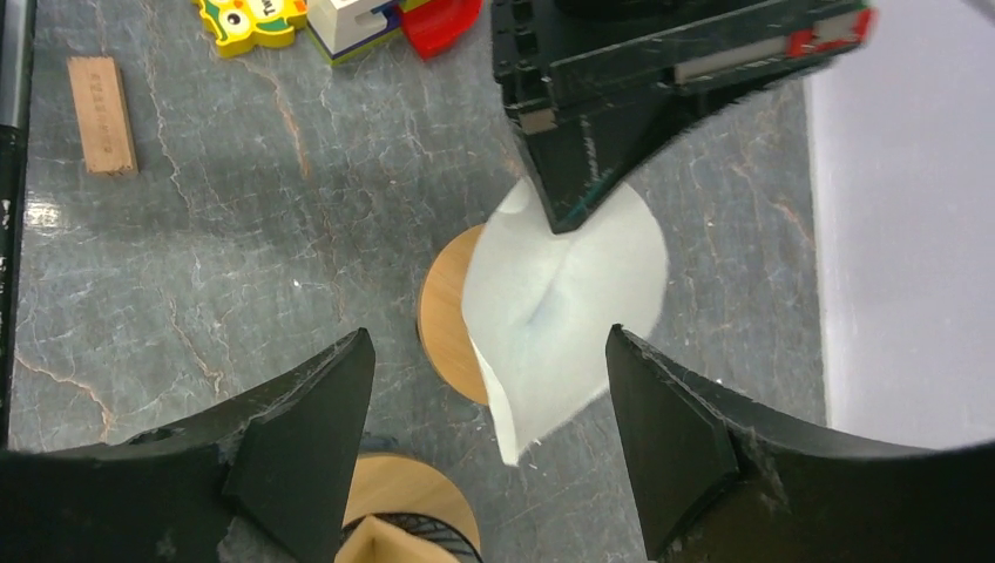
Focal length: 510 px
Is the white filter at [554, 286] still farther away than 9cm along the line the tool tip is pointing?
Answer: No.
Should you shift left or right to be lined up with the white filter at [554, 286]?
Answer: Right.
